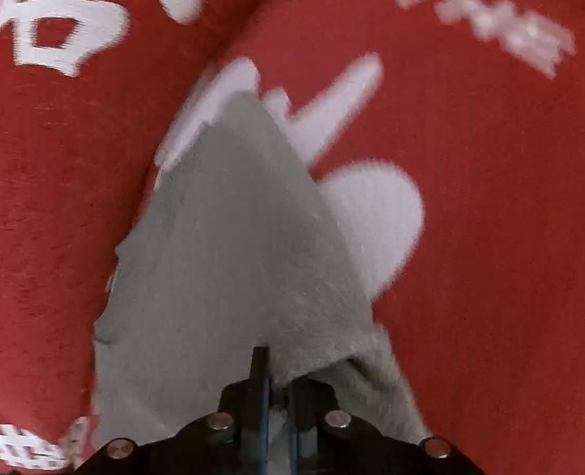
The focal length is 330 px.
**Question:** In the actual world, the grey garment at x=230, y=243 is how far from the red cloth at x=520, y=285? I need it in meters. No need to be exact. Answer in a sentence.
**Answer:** The distance from the grey garment at x=230, y=243 to the red cloth at x=520, y=285 is 0.13 m.

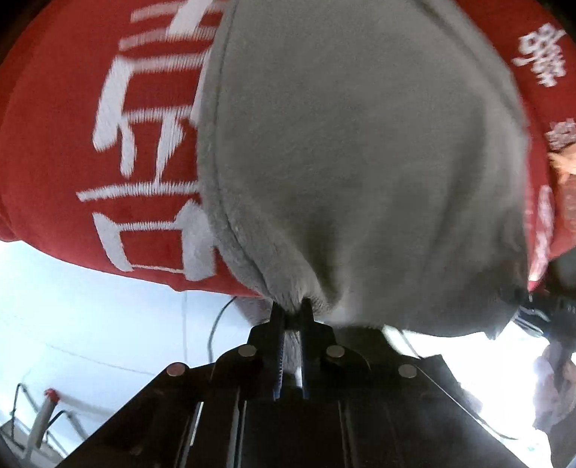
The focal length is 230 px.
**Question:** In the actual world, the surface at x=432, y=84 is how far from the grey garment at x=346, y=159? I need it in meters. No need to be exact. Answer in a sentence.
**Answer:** The distance from the surface at x=432, y=84 to the grey garment at x=346, y=159 is 0.10 m.

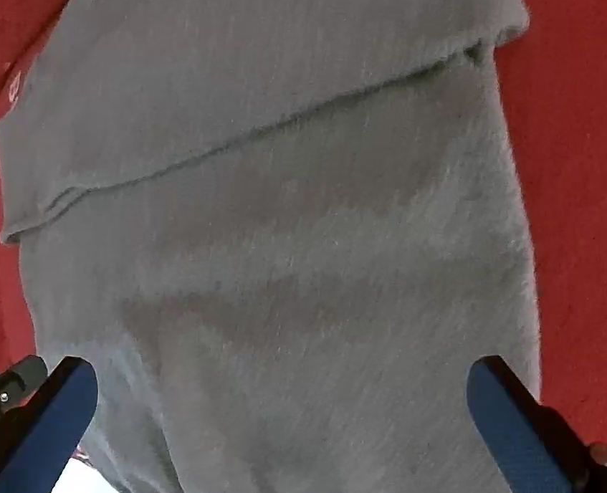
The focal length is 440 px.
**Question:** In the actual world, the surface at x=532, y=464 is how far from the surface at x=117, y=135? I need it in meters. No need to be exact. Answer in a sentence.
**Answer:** The distance from the surface at x=532, y=464 to the surface at x=117, y=135 is 0.27 m.

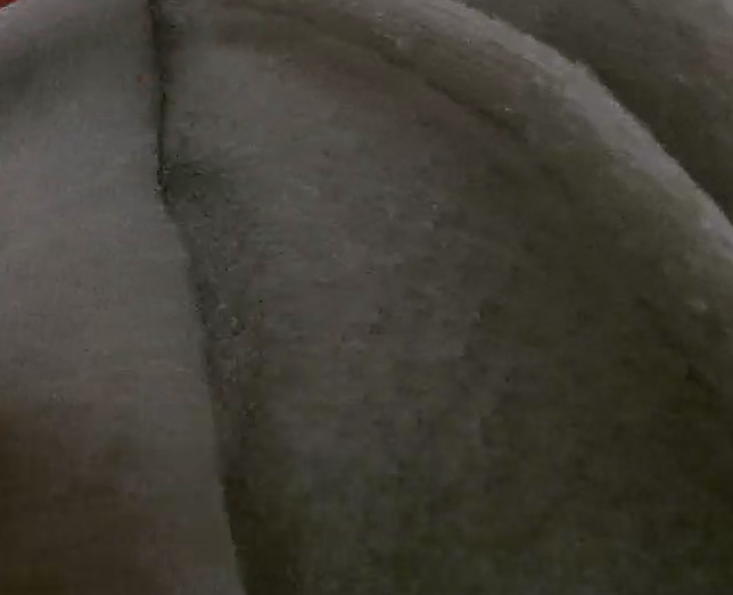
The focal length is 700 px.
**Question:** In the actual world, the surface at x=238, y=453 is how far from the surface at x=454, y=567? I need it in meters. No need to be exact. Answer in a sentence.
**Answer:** The distance from the surface at x=238, y=453 to the surface at x=454, y=567 is 0.04 m.

